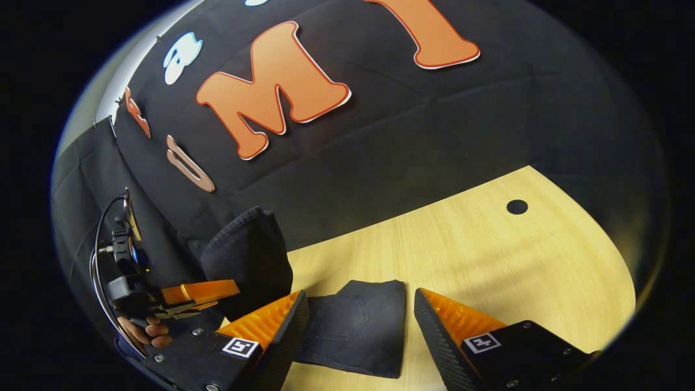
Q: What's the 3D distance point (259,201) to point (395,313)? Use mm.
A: Around 537 mm, point to point.
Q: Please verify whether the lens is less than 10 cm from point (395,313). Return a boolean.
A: False
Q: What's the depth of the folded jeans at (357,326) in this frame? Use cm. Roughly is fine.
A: About 30 cm from the camera.
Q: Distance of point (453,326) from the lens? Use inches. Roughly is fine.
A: It's 3 in away.
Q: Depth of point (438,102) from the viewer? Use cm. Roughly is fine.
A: Its depth is about 38 cm.
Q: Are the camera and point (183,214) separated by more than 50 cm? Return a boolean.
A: True
